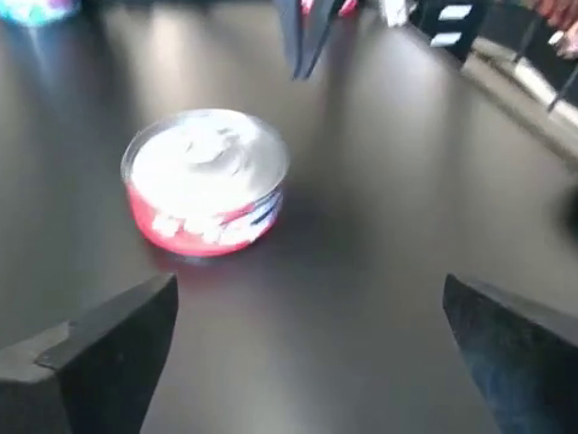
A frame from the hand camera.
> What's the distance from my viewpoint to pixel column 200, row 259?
198 mm.
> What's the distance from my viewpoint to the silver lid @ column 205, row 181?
184 mm.
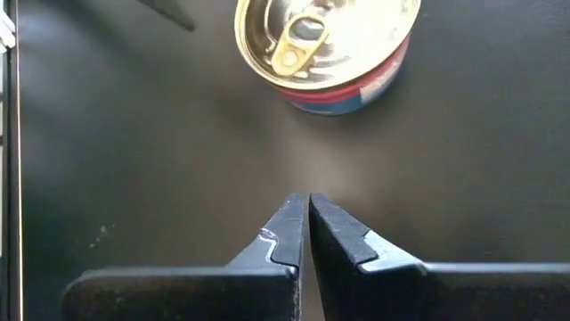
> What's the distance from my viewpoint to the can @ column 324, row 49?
129 mm.
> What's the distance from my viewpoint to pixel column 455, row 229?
133 mm.
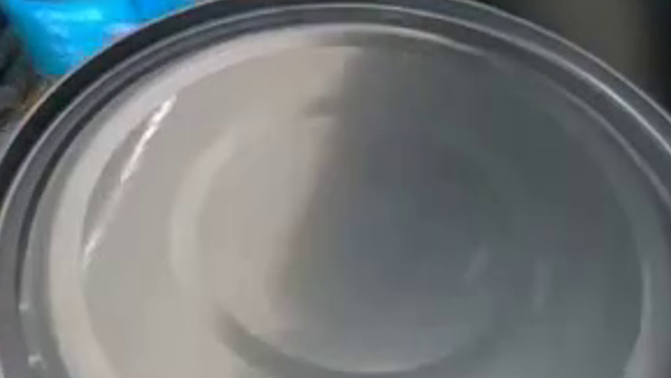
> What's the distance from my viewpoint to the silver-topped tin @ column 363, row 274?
83 mm.
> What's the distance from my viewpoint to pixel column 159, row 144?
89 mm.
